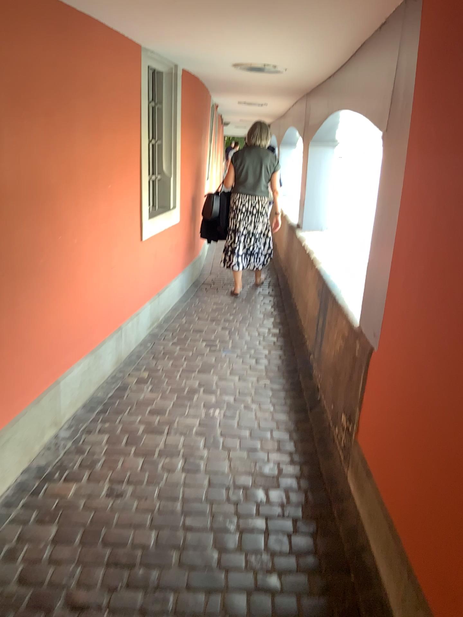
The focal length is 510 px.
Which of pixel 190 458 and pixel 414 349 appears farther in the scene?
pixel 190 458

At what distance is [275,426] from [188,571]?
1.07m

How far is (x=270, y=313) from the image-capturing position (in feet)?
15.2

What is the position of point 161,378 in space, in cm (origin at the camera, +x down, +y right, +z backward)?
(49, -44, -326)

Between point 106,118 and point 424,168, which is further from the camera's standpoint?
point 106,118

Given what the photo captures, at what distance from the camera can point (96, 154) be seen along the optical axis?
277cm

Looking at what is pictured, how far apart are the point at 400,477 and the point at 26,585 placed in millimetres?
1279

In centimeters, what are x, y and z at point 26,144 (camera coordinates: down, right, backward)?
(-63, -82, -207)

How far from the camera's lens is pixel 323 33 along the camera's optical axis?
2525 millimetres

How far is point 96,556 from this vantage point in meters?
1.83

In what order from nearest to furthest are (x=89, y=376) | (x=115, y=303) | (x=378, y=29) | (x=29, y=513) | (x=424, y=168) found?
(x=424, y=168) < (x=29, y=513) < (x=378, y=29) < (x=89, y=376) < (x=115, y=303)

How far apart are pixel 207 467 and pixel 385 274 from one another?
118cm

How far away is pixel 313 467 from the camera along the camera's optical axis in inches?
94.6

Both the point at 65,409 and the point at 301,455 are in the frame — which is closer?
the point at 301,455

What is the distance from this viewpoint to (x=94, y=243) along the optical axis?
2859 mm

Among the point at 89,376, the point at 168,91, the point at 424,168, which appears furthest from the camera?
the point at 168,91

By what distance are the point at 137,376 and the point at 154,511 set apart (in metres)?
1.30

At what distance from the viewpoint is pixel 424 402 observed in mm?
1525

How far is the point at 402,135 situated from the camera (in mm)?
1916

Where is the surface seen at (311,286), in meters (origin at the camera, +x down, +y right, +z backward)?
(-0.11, 0.60, -3.81)

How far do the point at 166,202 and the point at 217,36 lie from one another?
5.66 ft

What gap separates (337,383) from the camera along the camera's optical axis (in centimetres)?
258

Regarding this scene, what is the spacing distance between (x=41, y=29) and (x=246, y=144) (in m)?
2.89
